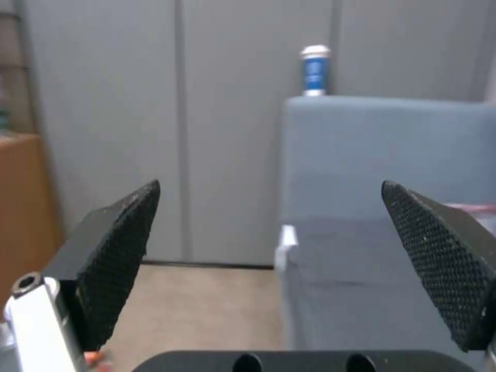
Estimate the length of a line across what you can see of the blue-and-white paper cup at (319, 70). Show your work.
Actual size ≈ 8.5 cm
Edge pixels: (303, 70), (328, 70)
Apparent size = 328 - 303 = 25 px
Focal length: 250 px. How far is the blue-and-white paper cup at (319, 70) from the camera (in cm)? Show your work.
Depth = focal length * actual size / apparent size = 250 * 8.5 / 25 = 85.0 cm
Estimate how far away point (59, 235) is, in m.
1.079
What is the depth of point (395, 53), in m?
0.898
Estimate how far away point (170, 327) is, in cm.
85.3
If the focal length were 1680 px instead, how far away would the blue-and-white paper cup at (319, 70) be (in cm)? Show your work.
Depth = focal length * actual size / apparent size = 1680 * 8.5 / 25 = 571.2 cm
